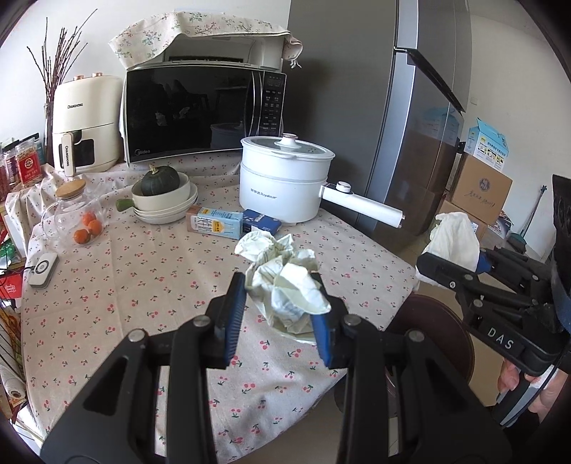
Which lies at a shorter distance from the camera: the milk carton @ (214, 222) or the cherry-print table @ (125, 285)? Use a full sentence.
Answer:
Between the cherry-print table @ (125, 285) and the milk carton @ (214, 222), the nearer to the camera turns out to be the cherry-print table.
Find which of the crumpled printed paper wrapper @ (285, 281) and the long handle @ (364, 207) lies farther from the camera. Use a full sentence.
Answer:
Of the crumpled printed paper wrapper @ (285, 281) and the long handle @ (364, 207), the more distant from the viewpoint is the long handle.
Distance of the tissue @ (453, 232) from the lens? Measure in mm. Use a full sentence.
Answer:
The camera sees the tissue @ (453, 232) at a depth of 131mm.
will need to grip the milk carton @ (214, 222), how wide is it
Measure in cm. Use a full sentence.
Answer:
The estimated width of the milk carton @ (214, 222) is 5.2cm.
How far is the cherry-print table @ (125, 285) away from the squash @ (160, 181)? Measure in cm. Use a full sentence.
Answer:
The segment joining the cherry-print table @ (125, 285) and the squash @ (160, 181) has a length of 24.4cm.
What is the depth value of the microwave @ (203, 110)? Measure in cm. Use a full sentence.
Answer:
In camera coordinates, the microwave @ (203, 110) has a depth of 49.3cm.
